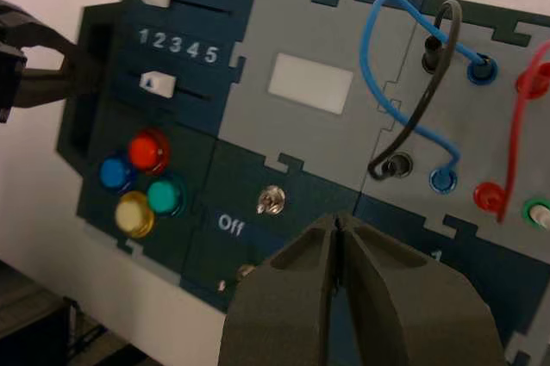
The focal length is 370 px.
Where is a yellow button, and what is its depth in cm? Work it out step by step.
Pixel: (134, 214)
Edges: (124, 194), (142, 236)
Span in pixels = √((142 - 124)² + (236 - 194)²) = 46 px
True span ≈ 3.2 cm
Depth = focal length × true span / span in pixels = 370 × 3.2 / 46 = 25.7 cm
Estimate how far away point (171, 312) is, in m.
0.364
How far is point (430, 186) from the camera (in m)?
0.188
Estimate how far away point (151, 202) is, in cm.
24.5
